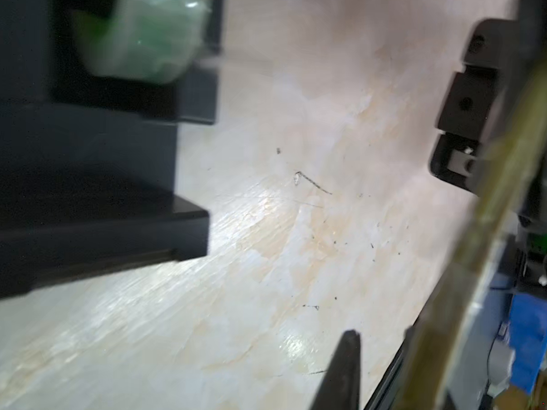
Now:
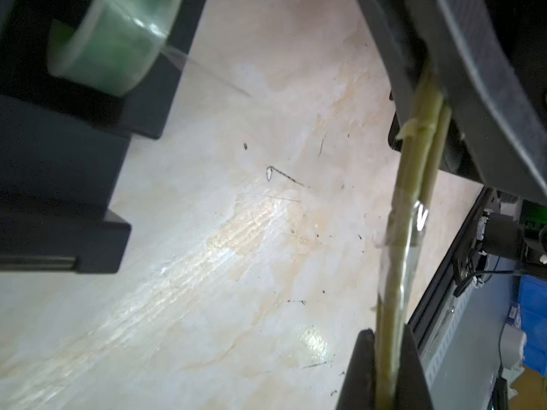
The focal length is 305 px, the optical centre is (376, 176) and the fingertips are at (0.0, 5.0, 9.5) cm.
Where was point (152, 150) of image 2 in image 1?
[196, 148]
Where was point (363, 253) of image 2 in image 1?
[374, 262]
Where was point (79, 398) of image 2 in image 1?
[109, 392]
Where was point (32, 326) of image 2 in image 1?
[72, 317]
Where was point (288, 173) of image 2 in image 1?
[314, 179]
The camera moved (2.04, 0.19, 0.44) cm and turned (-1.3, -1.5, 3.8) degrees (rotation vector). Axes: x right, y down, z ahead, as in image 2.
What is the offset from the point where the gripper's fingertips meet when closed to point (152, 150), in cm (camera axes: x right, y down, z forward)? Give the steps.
In image 1: (196, 148)
Lens distortion: small
With the camera's turn undone = (196, 148) rotated by (1.3, 1.5, -3.8) degrees = (205, 153)
Parallax in x = 205 - 152 = 53 px
Pixels from centre = 205 - 376 = -171 px
Depth = (focal length × move right - pixels from centre × move ahead) / parallax = (305 × 2.04 - (-171) × 0.44) / 53 = (622.2 - (-75.24)) / 53 = 697.44 / 53 = 13.2 cm
Right of the camera = (x - centre x) × depth / focal length = (152 - 376) × 13.2 / 305 = -9.7 cm
Down from the camera = (y - centre y) × depth / focal length = (150 - 176) × 13.2 / 305 = -1.1 cm
Offset = (right, down, depth) - fingertips = (-9.7, -1.1, 13.2) - (0.0, 5.0, 9.5) = (-9.7, -6.1, 3.7) cm
Between the fingers? no
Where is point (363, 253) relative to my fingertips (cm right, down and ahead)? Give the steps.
In image 1: (374, 262)
Lens distortion: small
With the camera's turn undone = (374, 262) rotated by (1.3, 1.5, -3.8) degrees = (387, 254)
Parallax in x = 387 - 363 = 24 px
Pixels from centre = 387 - 376 = 11 px
Depth = (focal length × move right - pixels from centre × move ahead) / parallax = (305 × 2.04 - 11 × 0.44) / 24 = (622.2 - 4.84) / 24 = 617.36 / 24 = 25.7 cm
Right of the camera ≈ -1.1 cm
Down from the camera ≈ 6.1 cm
Offset = (right, down, depth) - fingertips = (-1.1, 6.1, 25.7) - (0.0, 5.0, 9.5) = (-1.1, 1.1, 16.2) cm
Between the fingers? no
